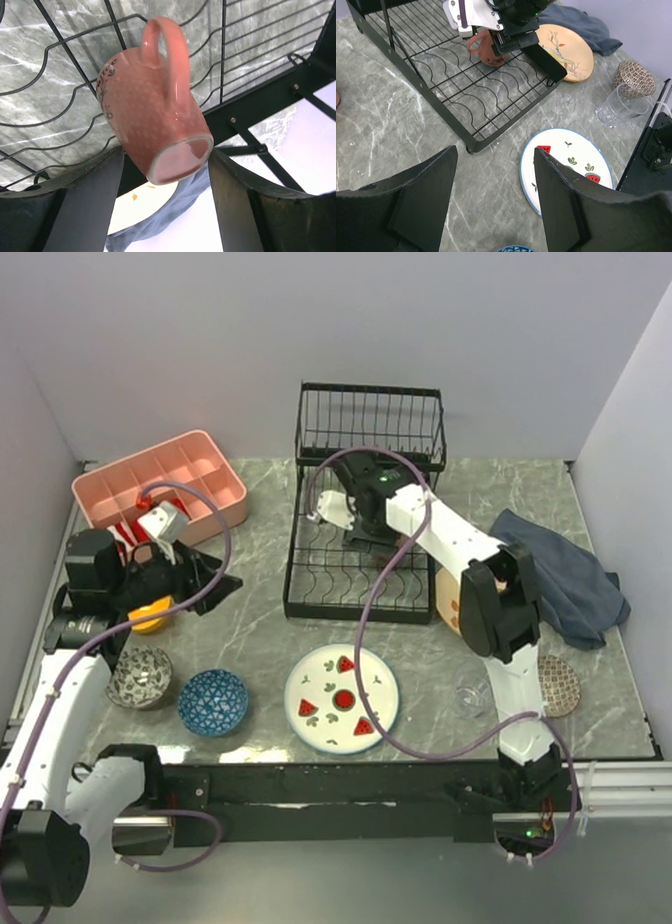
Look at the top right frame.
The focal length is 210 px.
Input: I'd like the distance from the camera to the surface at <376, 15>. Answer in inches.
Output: Somewhere near 19.0 inches.
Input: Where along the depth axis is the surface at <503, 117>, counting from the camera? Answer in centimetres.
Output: 45.1 centimetres from the camera.
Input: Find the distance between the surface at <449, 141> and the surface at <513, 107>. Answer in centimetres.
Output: Approximately 16.2 centimetres.
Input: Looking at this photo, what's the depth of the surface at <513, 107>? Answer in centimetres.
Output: 47.0 centimetres.
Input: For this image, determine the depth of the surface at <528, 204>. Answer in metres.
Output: Roughly 0.381 metres from the viewpoint.
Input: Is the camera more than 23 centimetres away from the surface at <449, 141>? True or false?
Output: true
